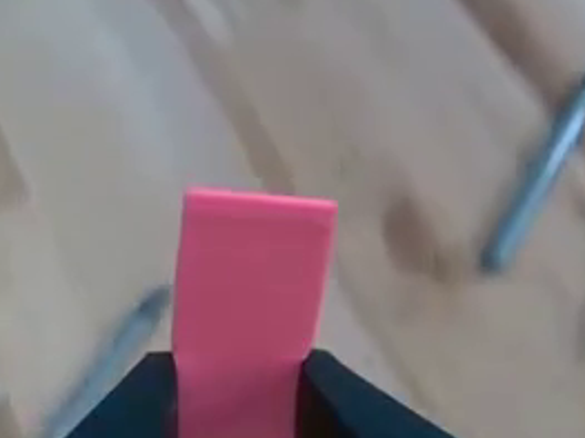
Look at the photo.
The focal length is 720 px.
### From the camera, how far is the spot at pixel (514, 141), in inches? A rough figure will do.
Its depth is about 11 in.

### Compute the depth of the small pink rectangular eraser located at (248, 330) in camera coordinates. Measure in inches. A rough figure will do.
Close to 4 in.

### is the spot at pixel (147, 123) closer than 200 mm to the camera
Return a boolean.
False

